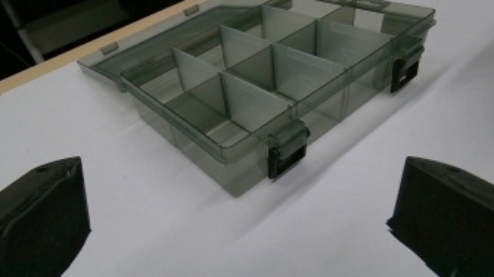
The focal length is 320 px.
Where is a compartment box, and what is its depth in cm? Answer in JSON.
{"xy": [263, 44], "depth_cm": 24.0}
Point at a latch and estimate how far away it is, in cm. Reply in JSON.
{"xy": [288, 142], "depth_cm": 17.5}
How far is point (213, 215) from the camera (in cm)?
18.5
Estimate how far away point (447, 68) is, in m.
0.245
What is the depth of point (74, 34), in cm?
154.1
